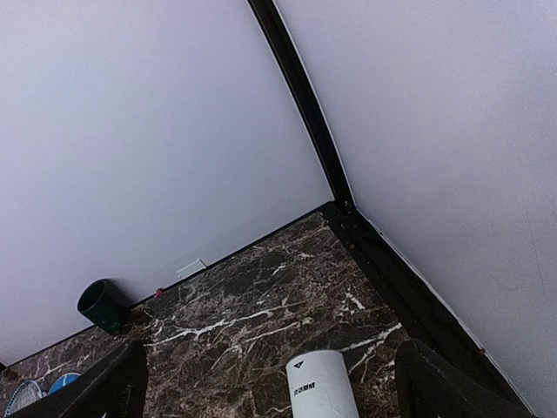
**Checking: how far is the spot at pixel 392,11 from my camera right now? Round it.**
18 cm.

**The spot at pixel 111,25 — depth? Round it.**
37 cm.

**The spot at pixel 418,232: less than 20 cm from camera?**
No.

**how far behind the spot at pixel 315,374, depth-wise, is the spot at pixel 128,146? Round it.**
21 cm.

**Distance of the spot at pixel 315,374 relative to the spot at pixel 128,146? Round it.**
45 cm.

